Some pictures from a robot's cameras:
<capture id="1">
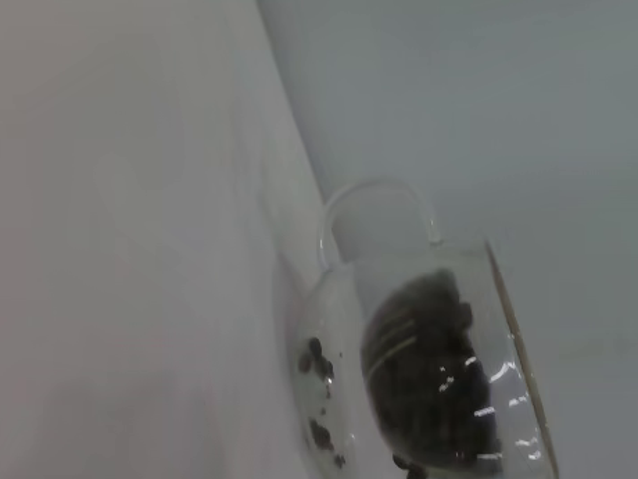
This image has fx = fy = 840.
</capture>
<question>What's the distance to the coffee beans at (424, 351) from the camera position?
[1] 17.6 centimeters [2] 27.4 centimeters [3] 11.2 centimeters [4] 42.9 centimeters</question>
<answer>2</answer>
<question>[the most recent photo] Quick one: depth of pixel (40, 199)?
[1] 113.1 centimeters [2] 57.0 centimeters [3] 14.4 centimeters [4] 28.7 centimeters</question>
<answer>3</answer>
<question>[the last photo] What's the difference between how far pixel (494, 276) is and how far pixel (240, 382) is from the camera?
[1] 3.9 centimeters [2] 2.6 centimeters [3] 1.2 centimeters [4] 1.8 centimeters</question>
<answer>1</answer>
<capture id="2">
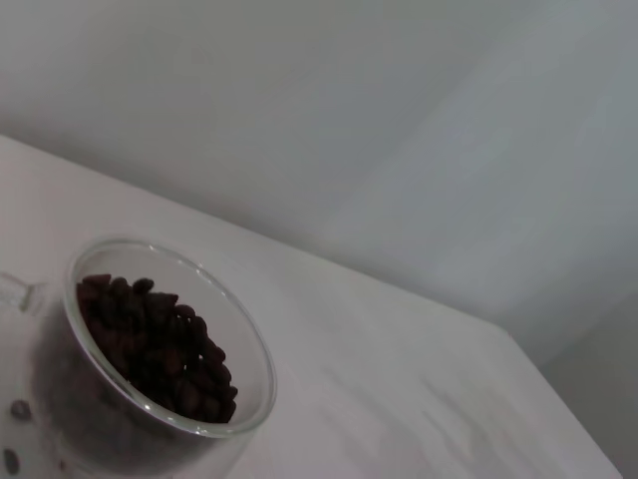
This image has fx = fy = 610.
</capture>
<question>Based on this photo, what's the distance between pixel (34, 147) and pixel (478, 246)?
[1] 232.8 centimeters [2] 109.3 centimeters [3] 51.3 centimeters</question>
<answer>3</answer>
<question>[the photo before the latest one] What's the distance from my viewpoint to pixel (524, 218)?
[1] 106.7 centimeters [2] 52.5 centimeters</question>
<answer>2</answer>
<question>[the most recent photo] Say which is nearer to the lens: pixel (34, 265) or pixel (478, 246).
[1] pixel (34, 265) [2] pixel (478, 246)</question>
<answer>1</answer>
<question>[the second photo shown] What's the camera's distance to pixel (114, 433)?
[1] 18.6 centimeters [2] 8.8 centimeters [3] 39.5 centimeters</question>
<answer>1</answer>
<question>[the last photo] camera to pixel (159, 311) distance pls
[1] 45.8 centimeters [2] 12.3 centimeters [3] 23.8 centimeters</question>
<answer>3</answer>
